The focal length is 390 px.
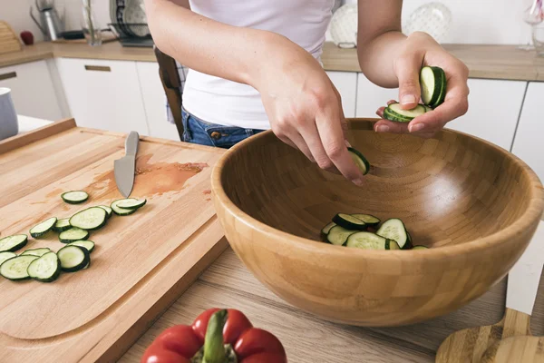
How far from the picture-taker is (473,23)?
1.83 metres

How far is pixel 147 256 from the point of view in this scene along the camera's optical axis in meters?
0.57

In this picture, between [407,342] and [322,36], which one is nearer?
[407,342]

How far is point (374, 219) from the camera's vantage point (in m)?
0.58

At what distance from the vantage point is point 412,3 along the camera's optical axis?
1.91 m

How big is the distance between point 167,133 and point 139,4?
752mm

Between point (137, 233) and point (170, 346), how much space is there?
35 cm

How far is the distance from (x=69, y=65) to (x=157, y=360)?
2587 millimetres

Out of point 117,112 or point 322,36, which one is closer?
point 322,36

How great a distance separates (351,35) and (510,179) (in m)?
1.57

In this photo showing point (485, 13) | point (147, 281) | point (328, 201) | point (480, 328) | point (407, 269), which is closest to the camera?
point (407, 269)

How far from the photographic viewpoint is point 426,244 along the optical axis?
0.54 m

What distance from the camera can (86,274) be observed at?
0.53 metres

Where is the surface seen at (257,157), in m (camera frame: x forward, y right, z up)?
(0.58, -0.02, 0.04)

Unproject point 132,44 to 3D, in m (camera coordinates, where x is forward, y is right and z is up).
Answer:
(2.32, -0.82, 0.81)

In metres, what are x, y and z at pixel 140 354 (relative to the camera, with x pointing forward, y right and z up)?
(0.42, -0.14, -0.19)

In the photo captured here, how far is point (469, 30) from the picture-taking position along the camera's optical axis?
1.85m

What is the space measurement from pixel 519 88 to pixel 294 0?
963 millimetres

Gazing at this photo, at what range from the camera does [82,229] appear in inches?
24.7

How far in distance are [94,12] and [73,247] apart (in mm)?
2660

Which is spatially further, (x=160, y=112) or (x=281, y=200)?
(x=160, y=112)

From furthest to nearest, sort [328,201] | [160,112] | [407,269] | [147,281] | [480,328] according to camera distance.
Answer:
[160,112]
[328,201]
[147,281]
[480,328]
[407,269]

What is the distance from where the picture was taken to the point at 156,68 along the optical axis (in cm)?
210
